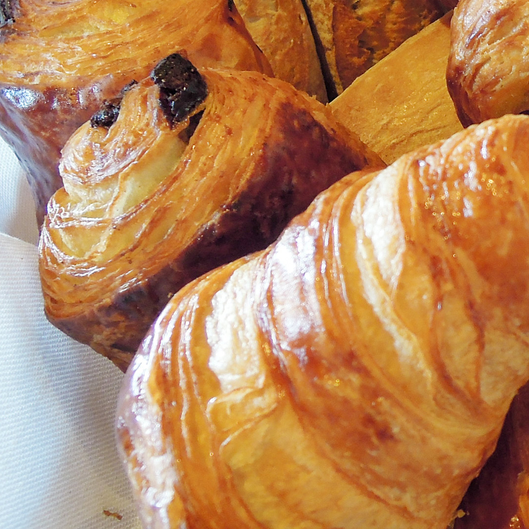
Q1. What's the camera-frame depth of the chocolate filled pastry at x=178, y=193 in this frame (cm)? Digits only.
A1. 24.6

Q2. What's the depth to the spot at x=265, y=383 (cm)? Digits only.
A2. 20.5

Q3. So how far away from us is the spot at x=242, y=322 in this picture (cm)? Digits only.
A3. 21.2

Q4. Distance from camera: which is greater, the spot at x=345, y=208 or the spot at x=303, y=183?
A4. spot at x=303, y=183

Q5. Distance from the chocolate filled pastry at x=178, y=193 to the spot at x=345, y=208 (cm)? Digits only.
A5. 5.1

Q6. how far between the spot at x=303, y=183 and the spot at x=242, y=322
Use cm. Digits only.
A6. 5.4

